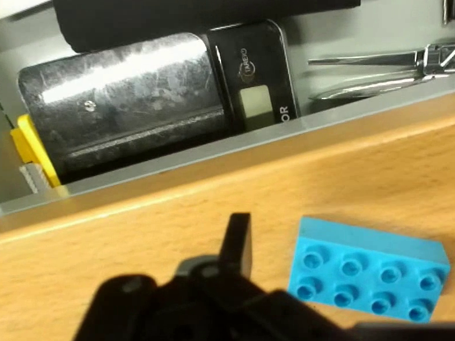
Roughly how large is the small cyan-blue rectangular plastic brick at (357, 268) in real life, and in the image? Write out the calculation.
Actual size ~ 6.8 cm
Opposite edges: (293, 256), (444, 285)
Size in pixels = sqrt((444 - 293)**2 + (285 - 256)**2) = 154 px
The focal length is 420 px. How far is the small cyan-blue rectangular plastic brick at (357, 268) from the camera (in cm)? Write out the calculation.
Distance = focal length * actual size / size in pixels = 420 * 6.8 / 154 = 18.5 cm
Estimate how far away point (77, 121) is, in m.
0.342
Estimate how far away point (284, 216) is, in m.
0.201
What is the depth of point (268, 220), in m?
0.202
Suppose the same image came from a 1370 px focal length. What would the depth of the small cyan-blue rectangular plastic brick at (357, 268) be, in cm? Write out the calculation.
Distance = focal length * actual size / size in pixels = 1370 * 6.8 / 154 = 60.5 cm
